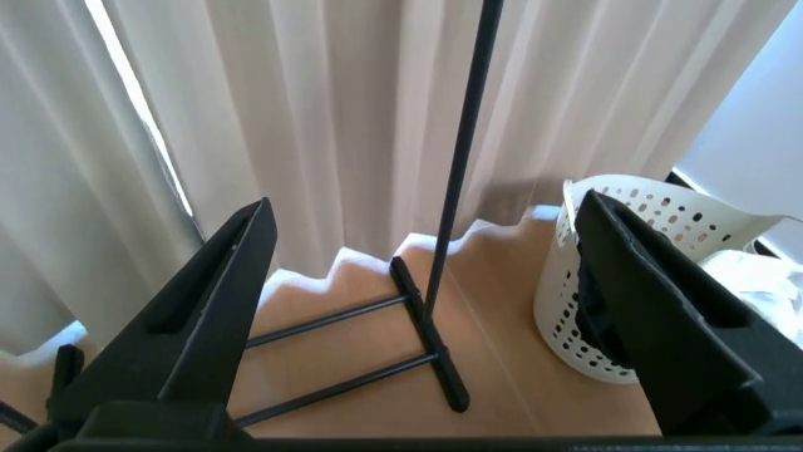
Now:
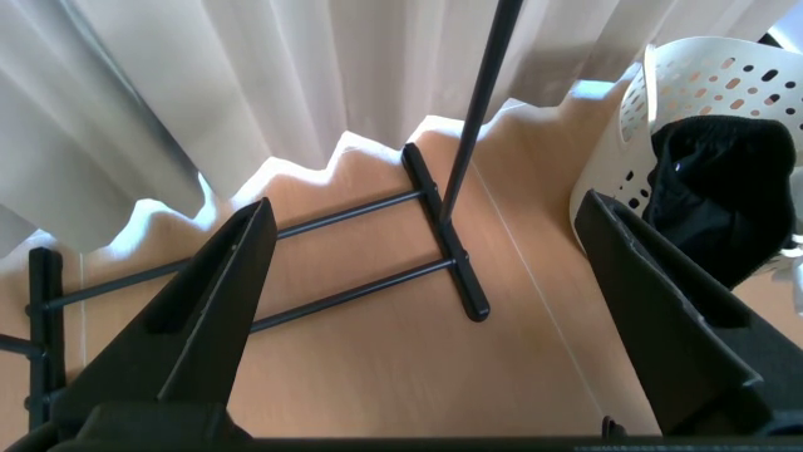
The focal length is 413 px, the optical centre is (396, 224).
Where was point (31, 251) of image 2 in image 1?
[61, 348]
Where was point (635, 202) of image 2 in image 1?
[576, 297]
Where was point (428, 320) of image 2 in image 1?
[415, 410]
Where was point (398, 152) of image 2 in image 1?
[386, 264]
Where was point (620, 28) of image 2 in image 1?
[557, 167]
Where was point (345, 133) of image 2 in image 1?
[342, 249]
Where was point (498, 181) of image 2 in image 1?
[472, 287]
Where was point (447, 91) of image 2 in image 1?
[425, 214]
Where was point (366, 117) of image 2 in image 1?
[361, 233]
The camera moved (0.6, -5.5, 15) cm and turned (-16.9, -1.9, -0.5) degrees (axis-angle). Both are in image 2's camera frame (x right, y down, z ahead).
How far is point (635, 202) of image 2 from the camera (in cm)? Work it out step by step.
Match in image 1: (576, 297)
Lens distortion: small
Without the rotation = (576, 297) rotated by (16.9, 1.9, 0.5) degrees = (591, 176)
Disparity in x = 591 - 635 = -44 px
Pixels from centre = 591 - 396 = 195 px
Depth = (focal length · move right - pixels from centre · move ahead) / disparity = (413 · 0.6 - 195 · 15) / (-44) = (247.8 - 2925) / (-44) = -2677.2 / (-44) = 60.8 cm
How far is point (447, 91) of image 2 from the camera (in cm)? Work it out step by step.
Match in image 1: (425, 214)
Lens distortion: small
Without the rotation = (425, 214) rotated by (16.9, 1.9, 0.5) degrees = (441, 88)
Disparity in x = 441 - 447 = -6 px, too small to triangulate
Estimated depth ≈ 86.2 cm
